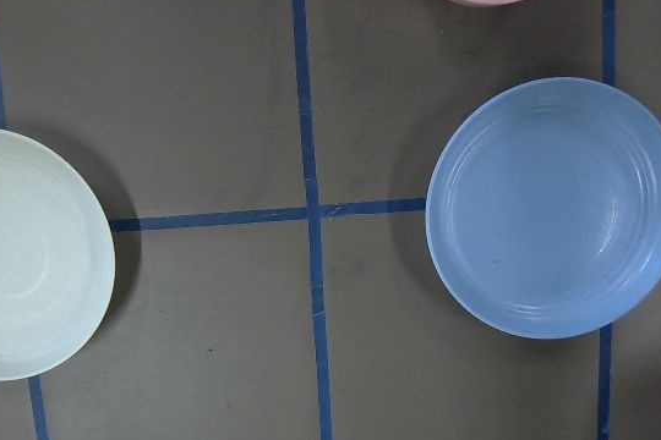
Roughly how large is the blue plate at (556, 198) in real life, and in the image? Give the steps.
Actual size ≈ 19.9 cm
Edges: (461, 302), (649, 114)
Apparent size = √((649 − 461)² + (302 − 114)²) = 266 px
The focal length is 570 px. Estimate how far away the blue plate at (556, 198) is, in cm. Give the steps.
Distance = focal length × actual size ÷ apparent size = 570 × 19.9 ÷ 266 = 42.6 cm
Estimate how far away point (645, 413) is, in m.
0.488
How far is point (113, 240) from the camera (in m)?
0.467
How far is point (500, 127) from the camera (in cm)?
44.4
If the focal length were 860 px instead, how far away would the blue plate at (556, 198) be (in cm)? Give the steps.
Distance = focal length × actual size ÷ apparent size = 860 × 19.9 ÷ 266 = 64.3 cm
